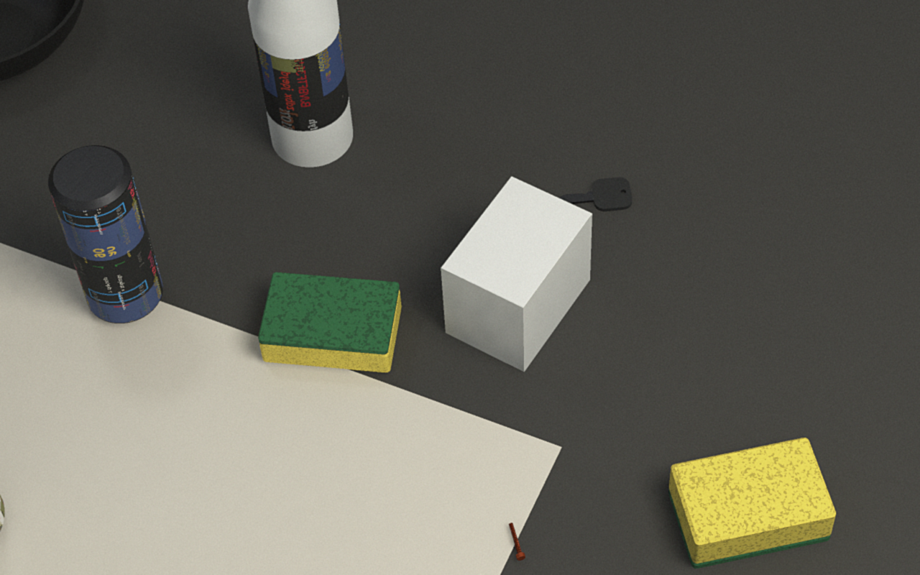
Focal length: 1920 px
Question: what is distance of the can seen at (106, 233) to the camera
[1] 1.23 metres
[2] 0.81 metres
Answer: [1]

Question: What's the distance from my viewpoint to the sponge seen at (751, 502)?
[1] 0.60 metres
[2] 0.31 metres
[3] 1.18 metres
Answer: [3]

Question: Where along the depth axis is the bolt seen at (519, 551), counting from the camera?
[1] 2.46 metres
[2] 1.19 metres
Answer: [2]

